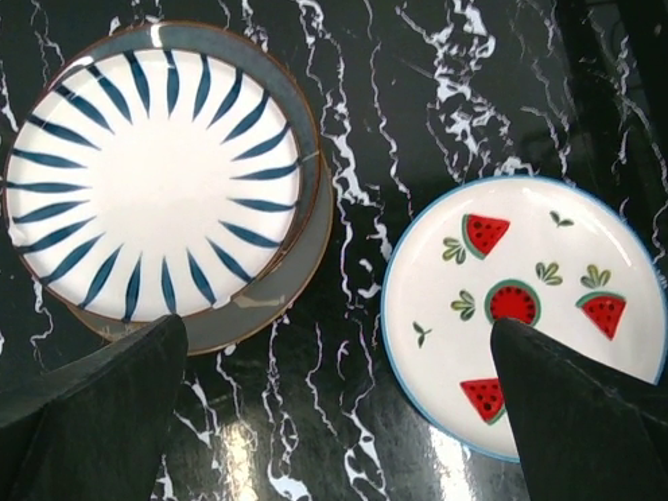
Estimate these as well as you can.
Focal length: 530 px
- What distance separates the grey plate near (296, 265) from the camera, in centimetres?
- 37.2cm.
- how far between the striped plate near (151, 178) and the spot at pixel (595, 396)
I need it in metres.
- 0.336m.
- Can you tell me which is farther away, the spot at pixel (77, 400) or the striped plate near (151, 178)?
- The striped plate near (151, 178).
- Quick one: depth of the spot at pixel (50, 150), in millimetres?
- 365mm.
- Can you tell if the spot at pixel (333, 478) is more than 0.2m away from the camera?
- Yes.
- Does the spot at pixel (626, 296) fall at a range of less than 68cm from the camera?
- Yes.
